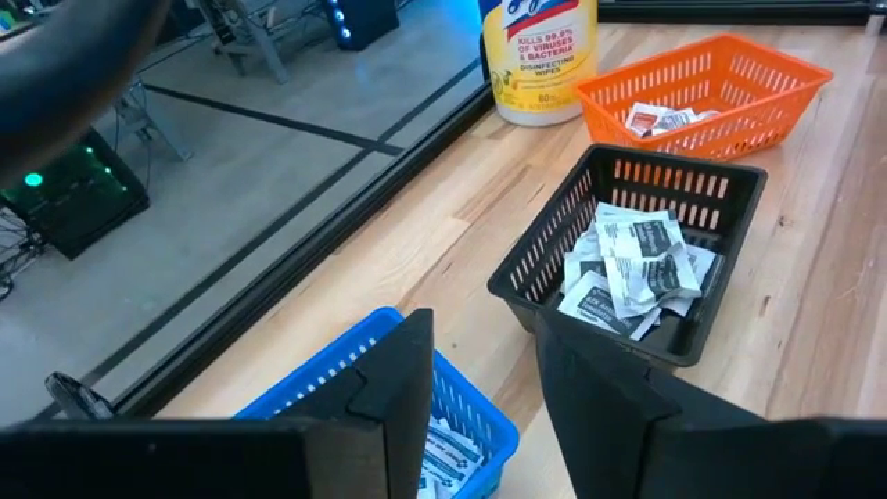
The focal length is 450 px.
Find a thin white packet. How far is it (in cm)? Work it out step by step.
Location: (652, 279)
Opposite edges: (611, 288), (692, 270)
Size in the image = √((692 - 611)² + (288 - 270)²) = 83 px
True size ≈ 5.4 cm
Depth = focal length · true size / size in the image = 450 · 5.4 / 83 = 29.3 cm
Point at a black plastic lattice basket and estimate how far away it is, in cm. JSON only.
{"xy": [627, 178], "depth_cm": 33.1}
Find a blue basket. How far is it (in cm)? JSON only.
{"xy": [460, 404], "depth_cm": 21.7}
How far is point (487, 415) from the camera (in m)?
0.197
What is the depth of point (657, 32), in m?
0.562
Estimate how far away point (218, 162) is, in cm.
267.6
